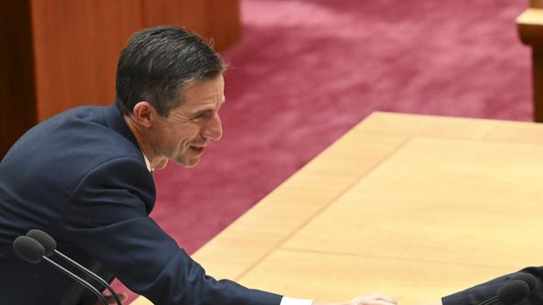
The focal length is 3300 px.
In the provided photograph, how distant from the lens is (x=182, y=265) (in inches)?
234

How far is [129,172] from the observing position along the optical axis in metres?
5.95

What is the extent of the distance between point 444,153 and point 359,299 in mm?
2322

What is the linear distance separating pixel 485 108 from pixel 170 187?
172 centimetres

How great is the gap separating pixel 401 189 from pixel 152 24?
4.68m

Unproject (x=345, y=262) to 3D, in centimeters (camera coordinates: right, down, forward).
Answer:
(16, 24, 734)

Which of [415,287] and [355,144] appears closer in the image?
[415,287]

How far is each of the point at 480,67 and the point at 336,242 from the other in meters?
6.28

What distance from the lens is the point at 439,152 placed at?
8694 mm

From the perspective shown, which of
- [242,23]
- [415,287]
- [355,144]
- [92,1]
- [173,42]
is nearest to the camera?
[173,42]

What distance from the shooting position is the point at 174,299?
19.5 ft

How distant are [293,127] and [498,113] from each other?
81cm

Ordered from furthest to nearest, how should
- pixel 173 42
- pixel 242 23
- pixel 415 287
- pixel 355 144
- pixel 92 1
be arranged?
pixel 242 23
pixel 92 1
pixel 355 144
pixel 415 287
pixel 173 42

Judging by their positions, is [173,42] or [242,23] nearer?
[173,42]

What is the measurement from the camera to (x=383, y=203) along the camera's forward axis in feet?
26.4

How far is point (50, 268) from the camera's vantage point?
6.00m

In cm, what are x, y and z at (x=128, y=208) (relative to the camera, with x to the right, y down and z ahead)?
(-26, 10, 591)

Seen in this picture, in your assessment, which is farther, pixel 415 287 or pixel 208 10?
pixel 208 10

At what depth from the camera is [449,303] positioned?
6158 mm

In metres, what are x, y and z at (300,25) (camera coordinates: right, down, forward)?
(0.13, -0.57, 14.86)

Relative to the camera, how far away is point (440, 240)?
7.58 m

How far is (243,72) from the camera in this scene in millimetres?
13703

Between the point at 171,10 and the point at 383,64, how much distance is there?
1216 mm
